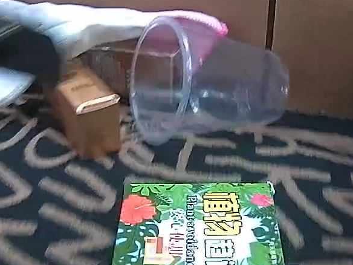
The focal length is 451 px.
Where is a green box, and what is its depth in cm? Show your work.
Pixel: (200, 254)
Edge pixels: (112, 255), (283, 253)
Apparent span = √((283 − 112)² + (255 − 253)²) = 171 px
Physical span ≈ 5.1 cm
Distance = focal length × physical span ÷ apparent span = 451 × 5.1 ÷ 171 = 13.5 cm
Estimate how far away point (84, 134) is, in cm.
22.2
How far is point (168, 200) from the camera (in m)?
0.149
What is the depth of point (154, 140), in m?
0.248
